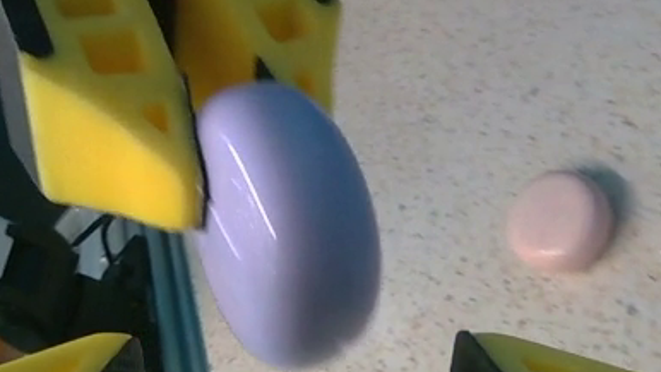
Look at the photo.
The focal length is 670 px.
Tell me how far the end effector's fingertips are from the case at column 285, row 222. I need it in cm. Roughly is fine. 2 centimeters
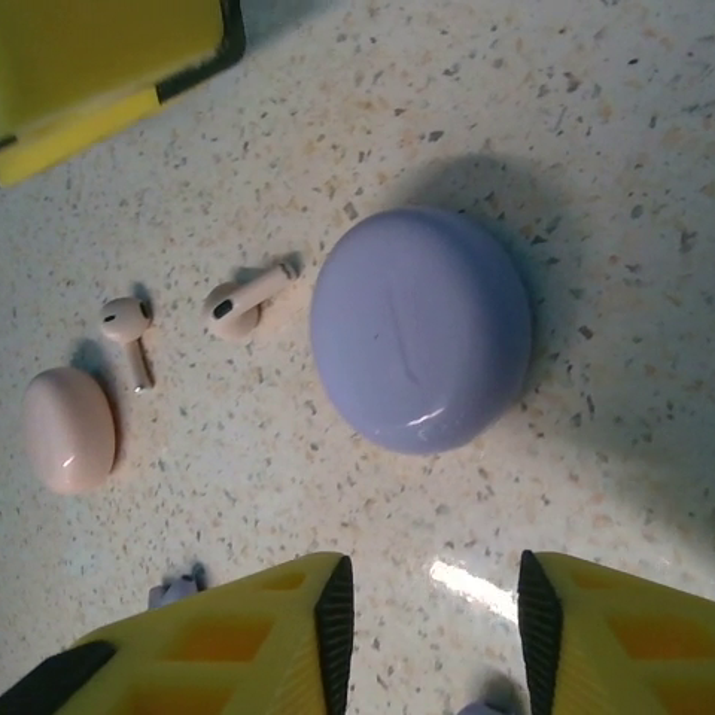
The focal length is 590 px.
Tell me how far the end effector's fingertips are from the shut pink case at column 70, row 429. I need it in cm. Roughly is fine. 17 centimeters
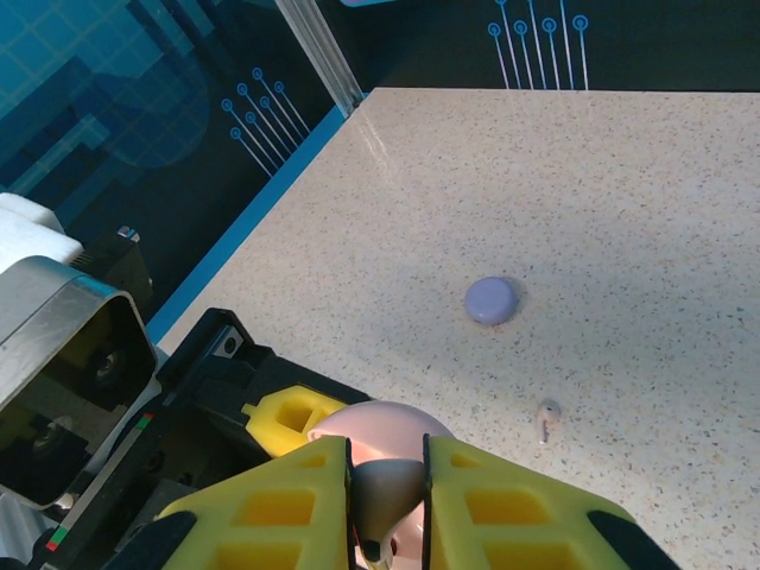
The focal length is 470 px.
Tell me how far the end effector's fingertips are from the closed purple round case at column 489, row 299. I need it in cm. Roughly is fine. 36 centimeters
